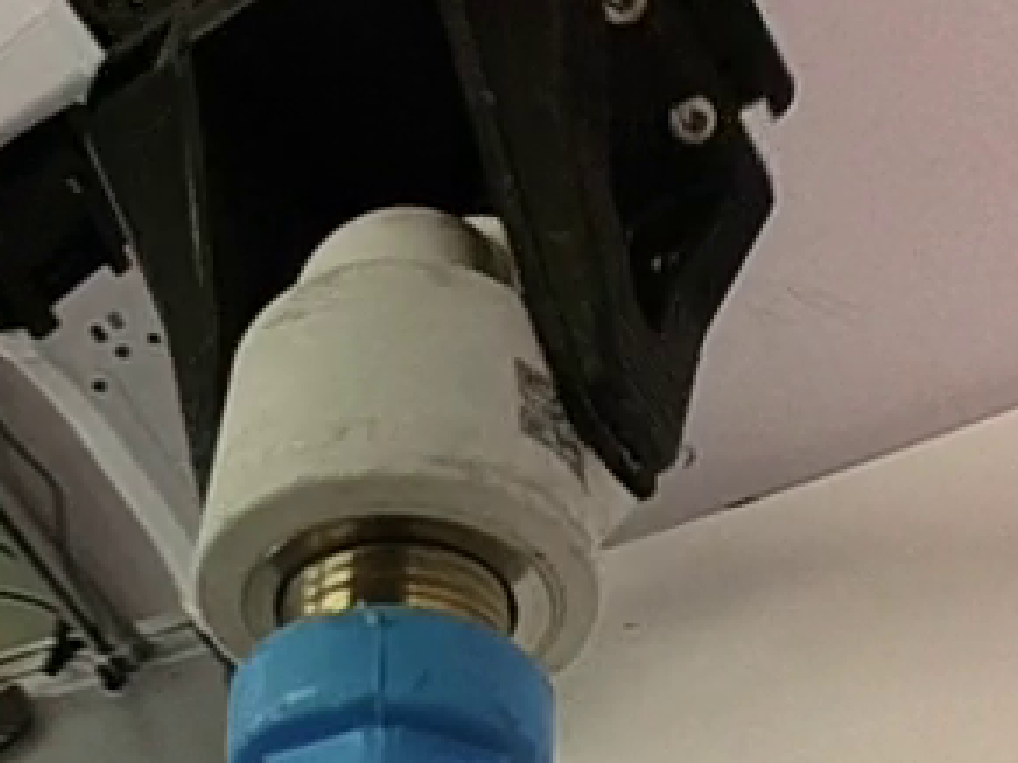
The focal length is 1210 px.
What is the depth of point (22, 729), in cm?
92.3
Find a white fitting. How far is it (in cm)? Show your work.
Location: (390, 379)
Endpoints: (223, 428), (580, 440)
Size in pixels = sqrt((580 - 223)**2 + (440 - 428)**2) = 357 px
Physical size ~ 3.3 cm
Depth = focal length * physical size / size in pixels = 1210 * 3.3 / 357 = 11.2 cm
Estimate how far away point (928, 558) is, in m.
0.614
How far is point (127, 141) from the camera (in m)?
0.166
